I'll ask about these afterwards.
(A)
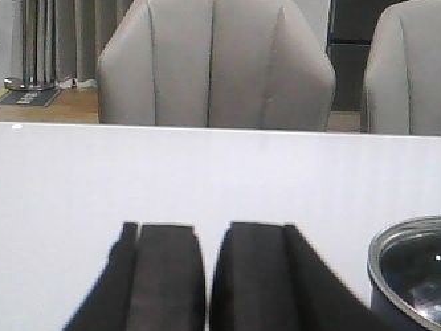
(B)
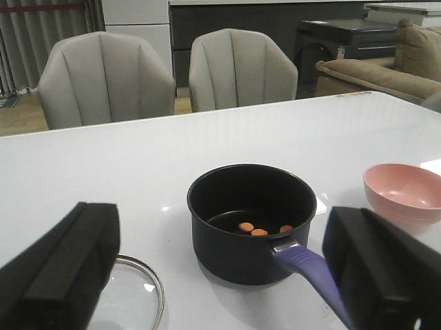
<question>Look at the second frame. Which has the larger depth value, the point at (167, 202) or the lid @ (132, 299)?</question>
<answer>the point at (167, 202)</answer>
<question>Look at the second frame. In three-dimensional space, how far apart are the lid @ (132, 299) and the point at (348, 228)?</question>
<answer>0.381 m</answer>
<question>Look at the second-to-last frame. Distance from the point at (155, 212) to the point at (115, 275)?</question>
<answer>0.560 m</answer>
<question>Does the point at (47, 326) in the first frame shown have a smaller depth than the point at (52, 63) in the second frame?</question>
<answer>yep</answer>
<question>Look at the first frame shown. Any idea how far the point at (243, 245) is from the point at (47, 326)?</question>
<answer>0.395 m</answer>
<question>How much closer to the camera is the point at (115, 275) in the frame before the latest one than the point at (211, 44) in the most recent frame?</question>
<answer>1.318 m</answer>
